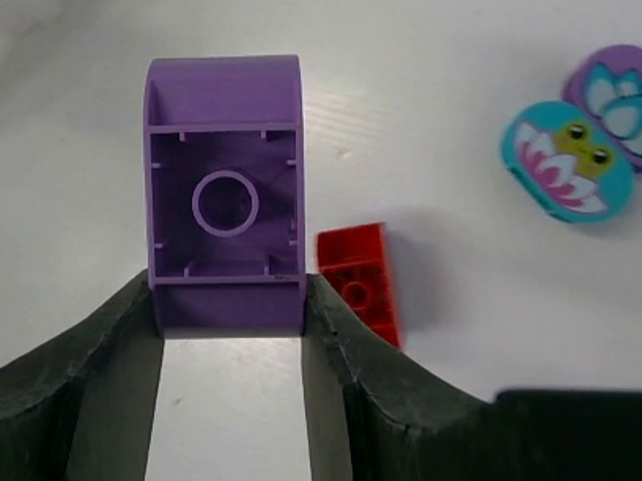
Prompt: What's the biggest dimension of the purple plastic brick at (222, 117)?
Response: The physical length of the purple plastic brick at (222, 117) comes to roughly 6 cm.

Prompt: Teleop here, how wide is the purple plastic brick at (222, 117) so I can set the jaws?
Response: From the image, the width of the purple plastic brick at (222, 117) is estimated at 3 cm.

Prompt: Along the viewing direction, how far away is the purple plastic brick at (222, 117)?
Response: In camera coordinates, the purple plastic brick at (222, 117) has a depth of 12 cm.

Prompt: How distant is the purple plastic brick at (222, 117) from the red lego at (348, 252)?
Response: The purple plastic brick at (222, 117) lies at a distance from the red lego at (348, 252) of about 18 cm.

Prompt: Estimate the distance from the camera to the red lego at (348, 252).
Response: The camera is separated from the red lego at (348, 252) by 29 cm.

